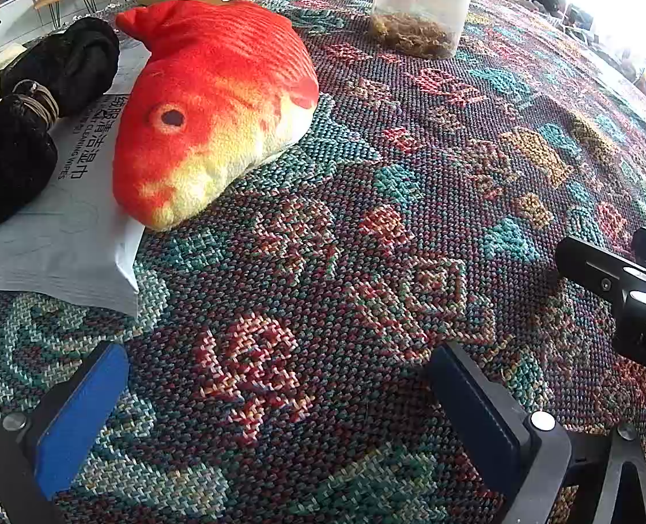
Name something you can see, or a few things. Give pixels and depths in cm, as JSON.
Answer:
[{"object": "red-orange plush fish", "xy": [214, 101], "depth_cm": 11.0}]

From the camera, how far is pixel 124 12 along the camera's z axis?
12.9 cm

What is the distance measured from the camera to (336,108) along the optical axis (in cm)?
19.3

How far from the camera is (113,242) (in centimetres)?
10.8

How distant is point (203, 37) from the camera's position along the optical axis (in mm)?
119

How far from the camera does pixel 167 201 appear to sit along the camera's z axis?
96 mm

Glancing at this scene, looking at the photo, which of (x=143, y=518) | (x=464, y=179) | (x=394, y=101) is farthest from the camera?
(x=394, y=101)

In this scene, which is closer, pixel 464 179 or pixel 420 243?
pixel 420 243

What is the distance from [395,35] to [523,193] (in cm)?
17.6

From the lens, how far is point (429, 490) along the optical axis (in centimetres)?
9.4

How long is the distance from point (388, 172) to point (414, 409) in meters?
0.108

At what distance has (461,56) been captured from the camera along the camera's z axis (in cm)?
27.5

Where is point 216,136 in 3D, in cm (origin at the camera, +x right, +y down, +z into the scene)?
(-3.4, -4.1, 10.8)

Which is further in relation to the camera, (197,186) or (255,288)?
(255,288)

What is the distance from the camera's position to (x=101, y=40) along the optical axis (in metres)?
0.118

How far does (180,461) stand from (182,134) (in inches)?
4.09

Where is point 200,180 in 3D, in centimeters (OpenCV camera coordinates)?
(-3.8, -2.6, 10.4)

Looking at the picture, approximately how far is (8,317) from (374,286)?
153 millimetres
